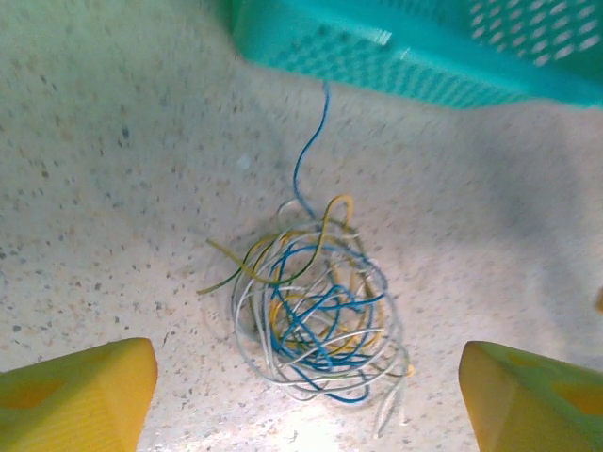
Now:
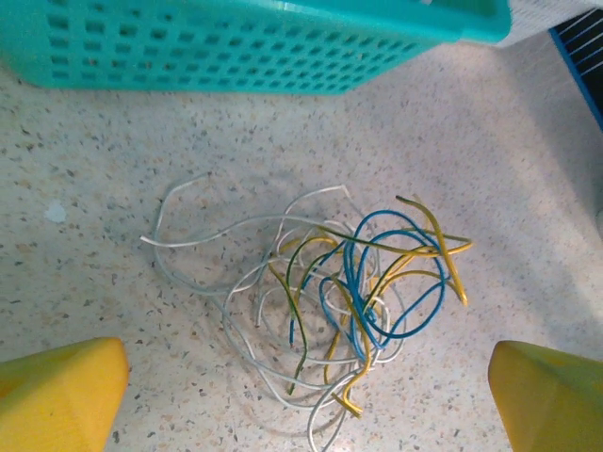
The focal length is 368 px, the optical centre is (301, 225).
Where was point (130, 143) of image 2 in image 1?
[298, 118]
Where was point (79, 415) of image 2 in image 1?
on the gripper
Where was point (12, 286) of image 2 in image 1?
[213, 207]
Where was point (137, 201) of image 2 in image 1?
[295, 164]
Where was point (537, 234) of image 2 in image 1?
[586, 271]
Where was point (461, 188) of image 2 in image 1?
[532, 214]
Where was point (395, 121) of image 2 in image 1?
[494, 141]
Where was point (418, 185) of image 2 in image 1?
[498, 202]
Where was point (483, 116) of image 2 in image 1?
[572, 152]
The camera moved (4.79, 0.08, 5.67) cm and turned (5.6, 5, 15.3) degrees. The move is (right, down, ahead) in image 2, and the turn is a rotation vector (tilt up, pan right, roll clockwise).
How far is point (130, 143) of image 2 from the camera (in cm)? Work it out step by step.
Same point in image 1: (298, 118)
Lens distortion: small
Without the rotation = (298, 118) rotated by (-5.6, -5, -15.3) degrees = (244, 164)
Shift in x = 244 - 130 = 114 px
Pixels from centre = 244 - 301 = -57 px
Depth = (focal length · move right - pixels from centre · move ahead) / shift = (368 · 4.79 - (-57) · 5.67) / 114 = (1762.72 - (-323.19)) / 114 = 2085.91 / 114 = 18.3 cm
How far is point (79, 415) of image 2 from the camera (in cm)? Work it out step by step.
Same point in image 1: it moves with the camera, so can't triangulate
Depth ≈ 7.7 cm
